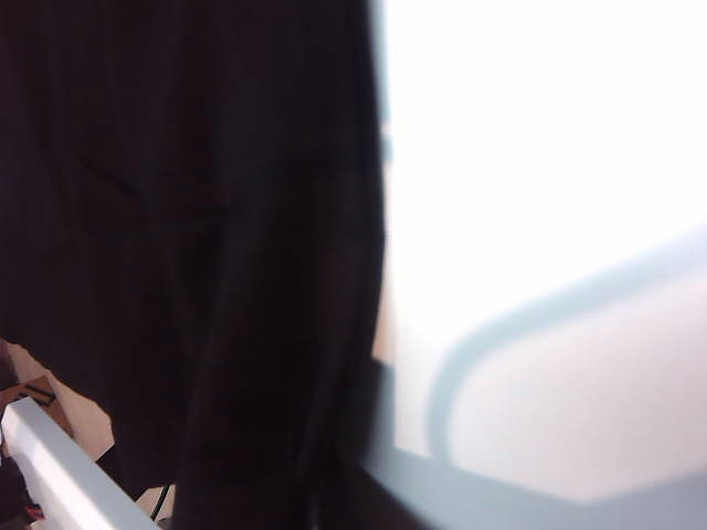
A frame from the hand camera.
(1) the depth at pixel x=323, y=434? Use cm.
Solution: 9.7 cm
